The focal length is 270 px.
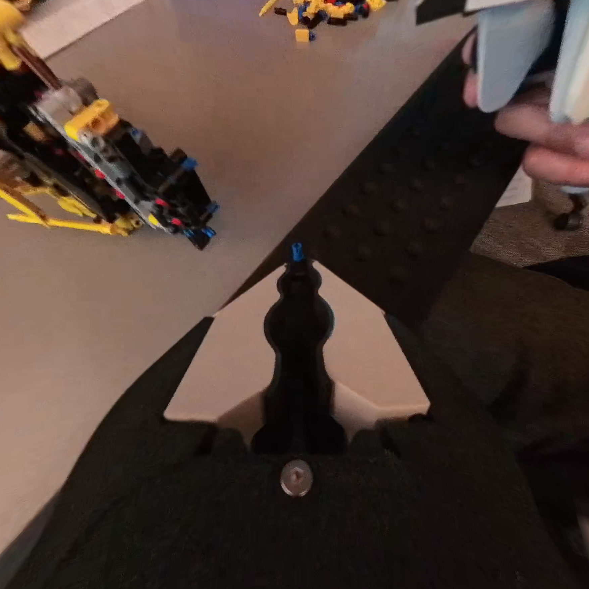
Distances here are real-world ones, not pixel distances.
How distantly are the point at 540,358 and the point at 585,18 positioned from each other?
0.766ft

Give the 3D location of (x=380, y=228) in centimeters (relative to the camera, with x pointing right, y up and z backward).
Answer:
(5.5, 4.3, -17.0)

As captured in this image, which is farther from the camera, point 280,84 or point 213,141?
point 280,84

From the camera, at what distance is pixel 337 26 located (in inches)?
11.78

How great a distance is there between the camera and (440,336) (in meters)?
0.253

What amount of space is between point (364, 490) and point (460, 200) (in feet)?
0.606

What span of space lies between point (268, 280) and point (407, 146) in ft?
0.528

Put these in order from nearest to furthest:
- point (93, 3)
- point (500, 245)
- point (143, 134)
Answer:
point (143, 134), point (93, 3), point (500, 245)

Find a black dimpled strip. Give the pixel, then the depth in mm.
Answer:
[399,205], 175 mm

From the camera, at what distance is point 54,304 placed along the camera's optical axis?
19.9cm

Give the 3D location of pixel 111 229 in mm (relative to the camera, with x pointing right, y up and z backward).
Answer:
(-129, 47, -195)

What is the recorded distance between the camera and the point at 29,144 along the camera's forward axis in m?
0.137

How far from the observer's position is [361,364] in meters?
0.077

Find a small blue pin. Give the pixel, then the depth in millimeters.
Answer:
(297,250), 159 millimeters

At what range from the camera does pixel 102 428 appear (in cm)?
6.3

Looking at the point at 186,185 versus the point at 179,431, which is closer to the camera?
the point at 179,431

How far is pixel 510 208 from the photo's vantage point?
3.155 ft

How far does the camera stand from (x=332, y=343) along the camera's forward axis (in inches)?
3.32

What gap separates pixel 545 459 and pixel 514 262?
0.911 m
